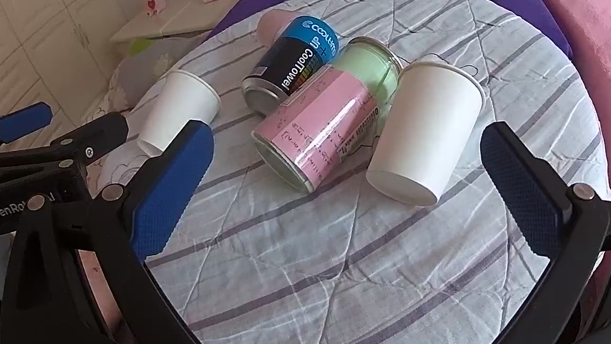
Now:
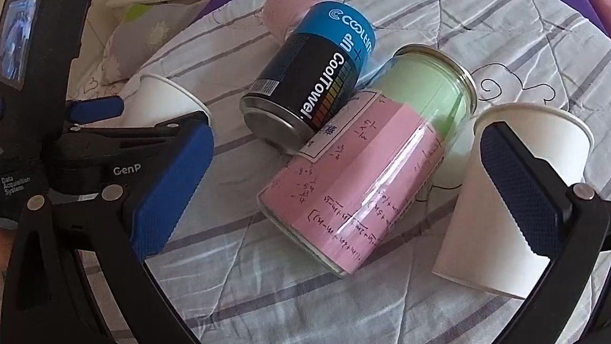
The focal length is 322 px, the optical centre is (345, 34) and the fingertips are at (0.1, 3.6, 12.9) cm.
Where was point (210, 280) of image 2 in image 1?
[215, 214]
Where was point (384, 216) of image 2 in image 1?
[334, 142]
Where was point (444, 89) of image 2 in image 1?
[376, 63]
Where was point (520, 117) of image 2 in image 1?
[419, 71]
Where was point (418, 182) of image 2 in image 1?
[356, 121]
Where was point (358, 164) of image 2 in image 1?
[315, 106]
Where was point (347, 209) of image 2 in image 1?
[309, 134]
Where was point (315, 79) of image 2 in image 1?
[291, 65]
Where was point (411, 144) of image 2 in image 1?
[352, 98]
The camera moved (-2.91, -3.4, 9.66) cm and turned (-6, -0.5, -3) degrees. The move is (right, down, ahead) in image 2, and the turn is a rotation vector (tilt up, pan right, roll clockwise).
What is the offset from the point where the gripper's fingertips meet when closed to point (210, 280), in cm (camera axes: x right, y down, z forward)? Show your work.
Match in image 1: (215, 214)
Lens distortion: too large to triangulate
Estimated depth ≈ 14.4 cm
Right of the camera ≈ -8.5 cm
Down from the camera ≈ 15.5 cm
From the fingertips = (right, down, depth) - fingertips = (-8.5, 15.5, 14.4) - (0.1, 3.6, 12.9) = (-8.6, 11.9, 1.5) cm
Would closing now pinch that exact spot? no
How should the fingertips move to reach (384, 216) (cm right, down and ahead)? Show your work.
Match in image 1: (334, 142)
Lens distortion: too large to triangulate
Estimated depth ≈ 13.5 cm
Right of the camera ≈ 1.9 cm
Down from the camera ≈ 8.7 cm
From the fingertips = (right, down, depth) - fingertips = (1.9, 8.7, 13.5) - (0.1, 3.6, 12.9) = (1.8, 5.1, 0.6) cm
Would closing now pinch that exact spot? no
